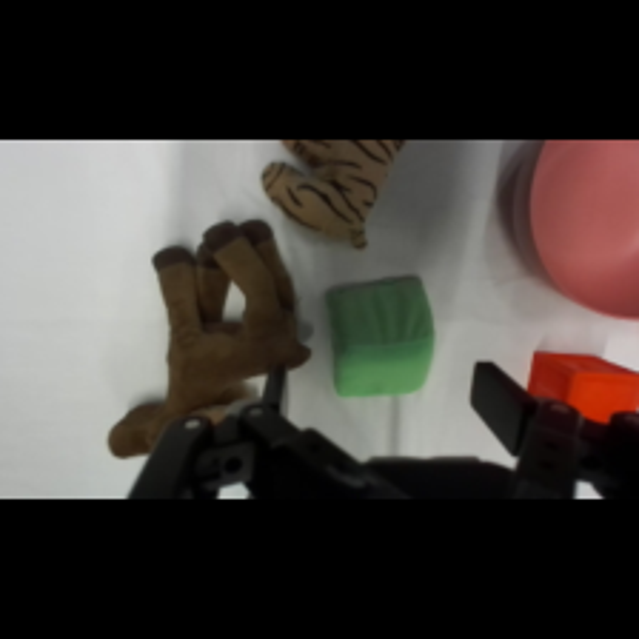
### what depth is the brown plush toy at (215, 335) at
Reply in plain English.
The estimated depth of the brown plush toy at (215, 335) from the camera is 0.269 m.

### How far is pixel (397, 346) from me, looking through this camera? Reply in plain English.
The range from the camera to pixel (397, 346) is 0.281 m.

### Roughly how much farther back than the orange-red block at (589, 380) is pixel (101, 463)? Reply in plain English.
The additional distance from the camera to pixel (101, 463), beyond the orange-red block at (589, 380), is 0.074 m.

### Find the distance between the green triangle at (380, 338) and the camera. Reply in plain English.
The green triangle at (380, 338) is at a depth of 0.281 m.

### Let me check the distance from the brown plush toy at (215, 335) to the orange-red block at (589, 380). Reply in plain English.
The distance separating the brown plush toy at (215, 335) and the orange-red block at (589, 380) is roughly 0.296 m.

